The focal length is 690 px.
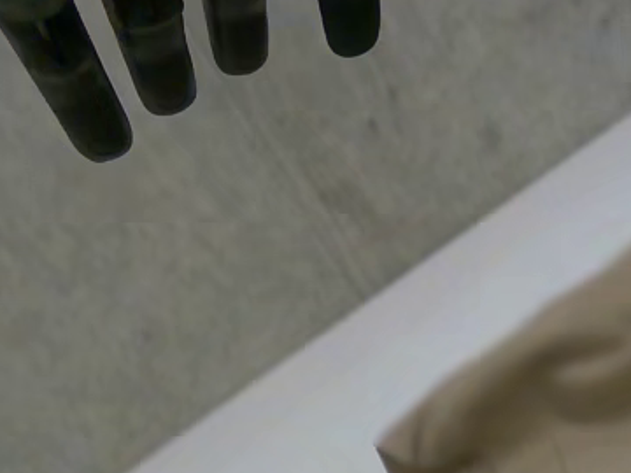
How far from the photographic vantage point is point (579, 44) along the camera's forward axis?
799 millimetres

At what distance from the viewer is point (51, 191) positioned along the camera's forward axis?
658 mm

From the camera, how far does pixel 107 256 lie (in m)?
0.670

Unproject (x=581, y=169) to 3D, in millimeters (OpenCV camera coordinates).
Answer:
(279, -71, 714)

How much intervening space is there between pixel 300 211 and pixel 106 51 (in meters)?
0.232

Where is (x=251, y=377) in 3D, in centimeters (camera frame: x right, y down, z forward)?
(-6.5, 14.6, 70.4)

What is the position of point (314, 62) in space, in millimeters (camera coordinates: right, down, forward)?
(1, -175, 721)

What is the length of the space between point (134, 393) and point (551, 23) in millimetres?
606

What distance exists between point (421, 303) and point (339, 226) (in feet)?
0.468

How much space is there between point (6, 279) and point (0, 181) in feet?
0.289

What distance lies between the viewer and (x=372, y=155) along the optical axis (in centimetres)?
73.8

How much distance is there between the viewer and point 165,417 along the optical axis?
0.684 meters

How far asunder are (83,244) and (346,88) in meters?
0.303

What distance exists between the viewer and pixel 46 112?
25.80 inches

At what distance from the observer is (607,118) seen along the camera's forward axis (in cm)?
80.9

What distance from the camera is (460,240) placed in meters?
0.741

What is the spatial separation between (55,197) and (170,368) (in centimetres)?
19.3

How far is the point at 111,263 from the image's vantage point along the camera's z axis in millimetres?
671
